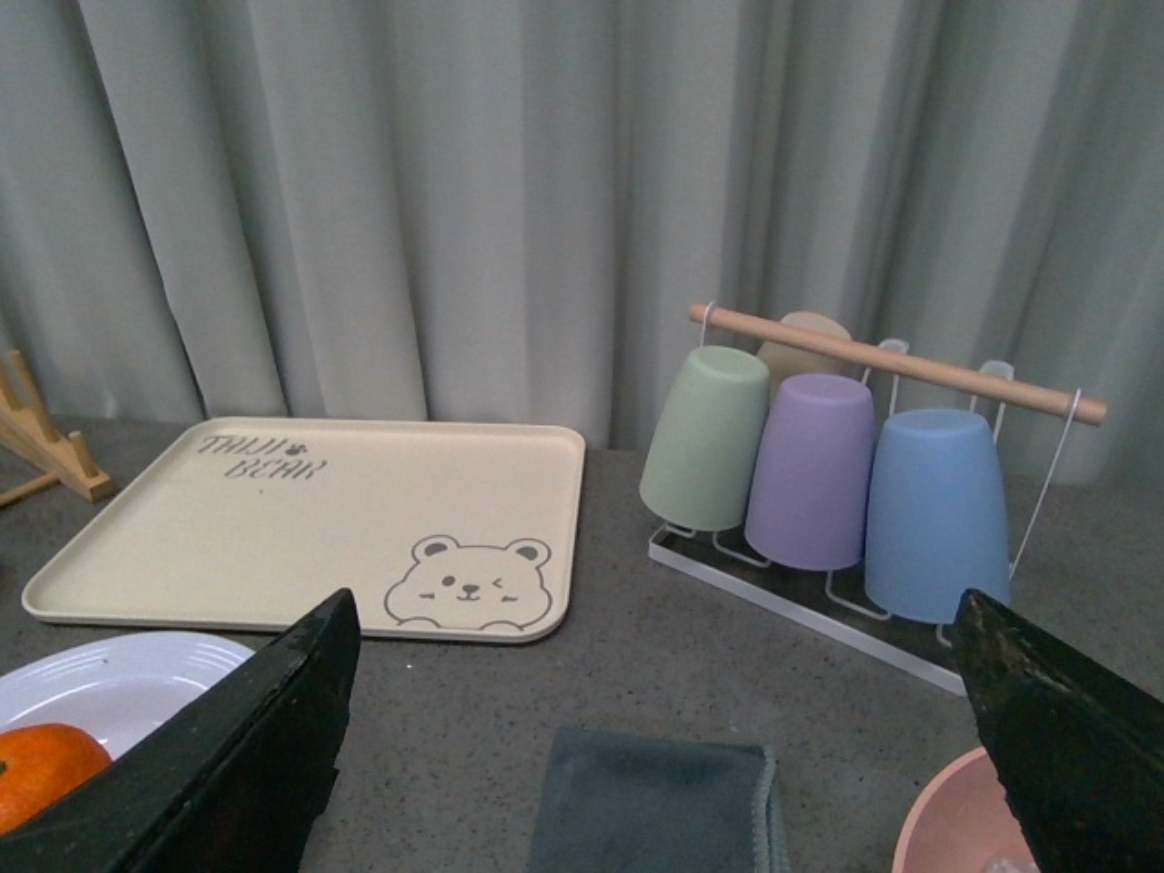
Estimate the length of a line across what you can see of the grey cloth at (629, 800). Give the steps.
Physical size ≈ 11.9 cm
Opposite edges: (541, 800), (777, 800)
Size in pixels = 777 - 541 = 236 px
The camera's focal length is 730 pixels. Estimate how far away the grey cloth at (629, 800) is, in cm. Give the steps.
Depth = focal length · physical size / size in pixels = 730 · 11.9 / 236 = 36.8 cm
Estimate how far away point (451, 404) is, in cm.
70.2
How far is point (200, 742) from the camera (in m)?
0.069
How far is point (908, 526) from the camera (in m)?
0.398
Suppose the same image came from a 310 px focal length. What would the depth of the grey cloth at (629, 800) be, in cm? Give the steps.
Depth = focal length · physical size / size in pixels = 310 · 11.9 / 236 = 15.6 cm
